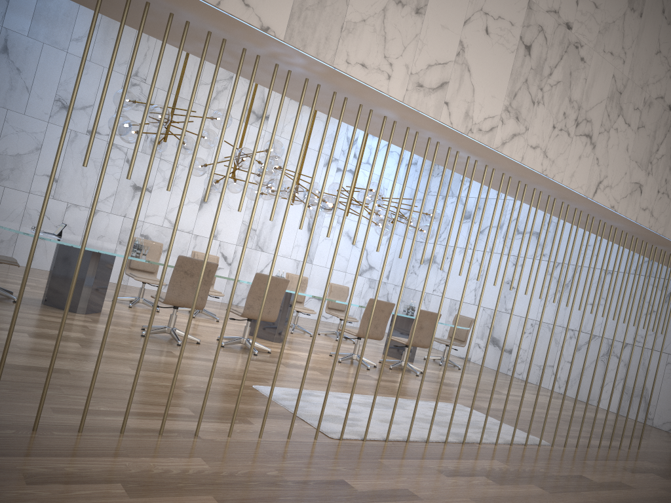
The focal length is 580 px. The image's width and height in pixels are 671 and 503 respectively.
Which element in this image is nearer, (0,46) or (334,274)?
(0,46)

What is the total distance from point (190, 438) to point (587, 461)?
420 centimetres

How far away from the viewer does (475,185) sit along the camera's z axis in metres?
14.0

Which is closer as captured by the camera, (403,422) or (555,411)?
(403,422)

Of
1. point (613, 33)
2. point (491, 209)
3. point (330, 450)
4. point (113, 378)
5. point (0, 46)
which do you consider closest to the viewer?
point (330, 450)

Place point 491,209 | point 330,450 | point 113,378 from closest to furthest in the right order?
point 330,450, point 113,378, point 491,209

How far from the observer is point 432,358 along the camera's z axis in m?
11.2

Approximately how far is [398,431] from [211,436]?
1885 mm

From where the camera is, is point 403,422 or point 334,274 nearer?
point 403,422

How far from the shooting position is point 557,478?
16.2ft

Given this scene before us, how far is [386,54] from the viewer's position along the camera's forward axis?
3.91 m

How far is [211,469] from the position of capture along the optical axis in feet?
10.7

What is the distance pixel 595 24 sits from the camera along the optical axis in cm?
522

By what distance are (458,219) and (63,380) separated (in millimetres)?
11324

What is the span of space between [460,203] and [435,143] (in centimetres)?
962

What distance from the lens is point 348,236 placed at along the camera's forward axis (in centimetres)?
1392

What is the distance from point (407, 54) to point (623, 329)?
27.8ft

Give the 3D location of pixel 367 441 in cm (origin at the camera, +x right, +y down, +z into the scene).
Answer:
(25, 150, 461)

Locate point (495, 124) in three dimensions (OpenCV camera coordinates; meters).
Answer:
(1.27, -1.01, 4.62)

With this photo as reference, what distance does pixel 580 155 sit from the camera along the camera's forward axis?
5330 mm

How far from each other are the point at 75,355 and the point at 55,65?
22.5 feet

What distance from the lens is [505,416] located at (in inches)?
286

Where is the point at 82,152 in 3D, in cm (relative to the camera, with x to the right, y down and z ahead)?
(-448, -176, 1031)
